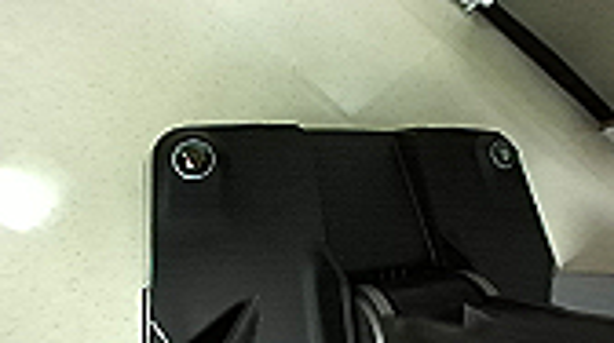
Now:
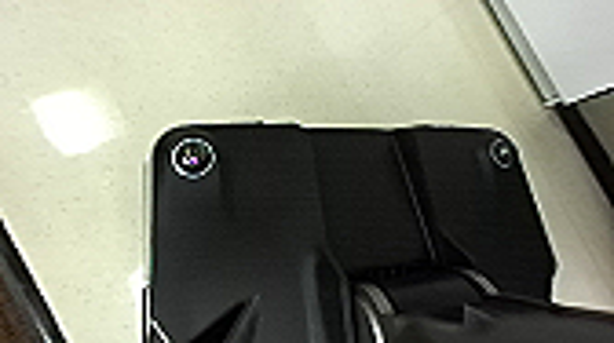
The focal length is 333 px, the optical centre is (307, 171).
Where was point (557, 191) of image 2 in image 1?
[506, 96]
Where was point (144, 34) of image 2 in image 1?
[34, 111]
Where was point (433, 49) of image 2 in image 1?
[345, 1]
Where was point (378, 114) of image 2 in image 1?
[316, 94]
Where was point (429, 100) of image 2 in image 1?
[360, 57]
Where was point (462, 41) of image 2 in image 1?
out of view
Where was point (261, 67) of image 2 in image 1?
[178, 94]
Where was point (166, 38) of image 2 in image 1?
[61, 105]
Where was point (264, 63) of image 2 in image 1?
[180, 89]
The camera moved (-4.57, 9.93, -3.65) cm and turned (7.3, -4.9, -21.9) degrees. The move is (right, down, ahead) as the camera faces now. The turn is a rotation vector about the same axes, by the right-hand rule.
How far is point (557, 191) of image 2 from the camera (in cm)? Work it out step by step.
Match in image 1: (506, 96)
Lens distortion: small
Corrected for the turn = (506, 96) rotated by (-7.3, 4.9, 21.9) degrees = (551, 224)
Shift in y = 224 - 191 = 33 px
Pixels from centre = 224 - 171 = 53 px
Depth = (focal length * move down - pixels from centre * move ahead) / shift = (333 * 9.93 - 53 * (-3.65)) / 33 = (3306.69 - (-193.45)) / 33 = 3500.14 / 33 = 106.1 cm
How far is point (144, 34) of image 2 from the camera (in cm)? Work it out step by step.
Match in image 1: (34, 111)
Lens distortion: small
Corrected for the turn = (34, 111) rotated by (-7.3, 4.9, 21.9) degrees = (115, 72)
Shift in y = 72 - 34 = 38 px
Pixels from centre = 72 - 171 = -99 px
Depth = (focal length * move down - pixels from centre * move ahead) / shift = (333 * 9.93 - (-99) * (-3.65)) / 38 = (3306.69 - 361.35) / 38 = 2945.34 / 38 = 77.5 cm
